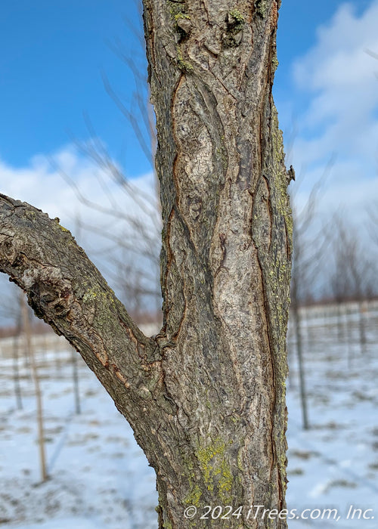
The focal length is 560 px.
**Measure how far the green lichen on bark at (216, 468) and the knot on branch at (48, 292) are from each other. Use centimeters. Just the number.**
21

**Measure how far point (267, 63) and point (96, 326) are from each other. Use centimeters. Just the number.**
28

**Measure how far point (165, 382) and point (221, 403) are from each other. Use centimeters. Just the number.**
5

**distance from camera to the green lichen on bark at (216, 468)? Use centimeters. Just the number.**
48

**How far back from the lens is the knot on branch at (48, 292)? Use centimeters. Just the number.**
49

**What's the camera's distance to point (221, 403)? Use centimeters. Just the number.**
49

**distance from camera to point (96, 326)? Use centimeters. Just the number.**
50

